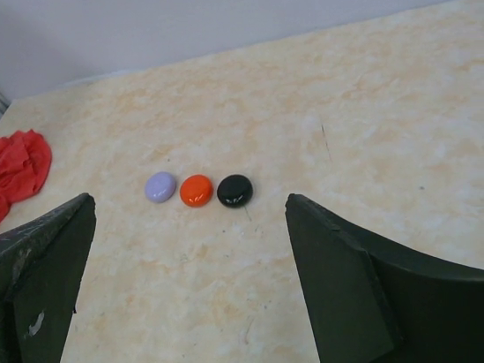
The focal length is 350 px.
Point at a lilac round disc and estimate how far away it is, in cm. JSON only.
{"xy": [161, 184], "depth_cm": 51.7}
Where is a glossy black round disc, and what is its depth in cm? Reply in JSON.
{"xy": [235, 188], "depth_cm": 45.8}
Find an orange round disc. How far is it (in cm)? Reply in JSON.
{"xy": [197, 190], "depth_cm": 48.3}
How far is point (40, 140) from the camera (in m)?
0.747
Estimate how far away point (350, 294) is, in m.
0.089
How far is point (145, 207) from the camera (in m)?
0.529
